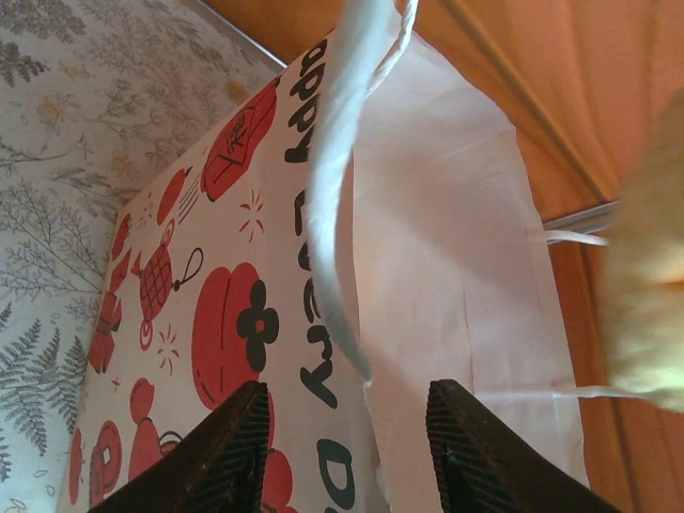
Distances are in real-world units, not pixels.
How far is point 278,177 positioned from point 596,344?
2.596ft

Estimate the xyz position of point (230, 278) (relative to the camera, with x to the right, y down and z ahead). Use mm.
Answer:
(-43, 9, 158)

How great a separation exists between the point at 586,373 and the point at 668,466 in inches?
6.57

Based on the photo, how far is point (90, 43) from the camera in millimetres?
343

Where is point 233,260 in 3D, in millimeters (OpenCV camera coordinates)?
(-42, 2, 159)

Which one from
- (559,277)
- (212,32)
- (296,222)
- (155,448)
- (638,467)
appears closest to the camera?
(296,222)

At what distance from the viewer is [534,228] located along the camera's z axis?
8.32 inches

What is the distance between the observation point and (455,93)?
0.624 ft

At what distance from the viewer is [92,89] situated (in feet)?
1.095

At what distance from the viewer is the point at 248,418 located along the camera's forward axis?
0.253 ft

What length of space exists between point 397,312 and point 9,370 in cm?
23.9

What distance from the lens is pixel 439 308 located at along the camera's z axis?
23.9 centimetres

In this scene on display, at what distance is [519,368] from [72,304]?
28.6 centimetres

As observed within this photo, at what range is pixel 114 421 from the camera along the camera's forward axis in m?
0.213

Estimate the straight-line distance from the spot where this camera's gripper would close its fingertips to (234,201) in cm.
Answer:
10.1

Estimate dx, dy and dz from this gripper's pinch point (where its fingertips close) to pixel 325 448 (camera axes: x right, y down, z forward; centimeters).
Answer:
(-0.6, 1.7, 1.2)

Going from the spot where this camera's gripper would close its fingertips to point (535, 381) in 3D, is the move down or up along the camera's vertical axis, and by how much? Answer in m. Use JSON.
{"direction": "down", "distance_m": 0.027}

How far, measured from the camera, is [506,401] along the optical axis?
20.6 cm

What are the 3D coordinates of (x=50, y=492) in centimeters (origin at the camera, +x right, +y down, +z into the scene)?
(-17.7, 14.4, 25.0)

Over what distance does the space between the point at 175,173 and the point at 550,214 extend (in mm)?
793

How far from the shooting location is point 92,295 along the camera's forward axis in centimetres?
29.5

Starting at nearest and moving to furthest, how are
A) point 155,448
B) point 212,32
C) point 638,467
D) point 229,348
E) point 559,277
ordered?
point 229,348 → point 155,448 → point 212,32 → point 638,467 → point 559,277

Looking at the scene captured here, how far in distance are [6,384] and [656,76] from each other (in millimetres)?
740

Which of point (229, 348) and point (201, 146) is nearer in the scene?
point (229, 348)

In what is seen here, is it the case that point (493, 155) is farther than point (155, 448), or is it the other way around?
point (493, 155)

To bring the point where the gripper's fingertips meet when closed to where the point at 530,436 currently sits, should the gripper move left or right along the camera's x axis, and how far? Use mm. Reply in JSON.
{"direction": "right", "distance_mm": 85}

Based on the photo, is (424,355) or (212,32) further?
(212,32)
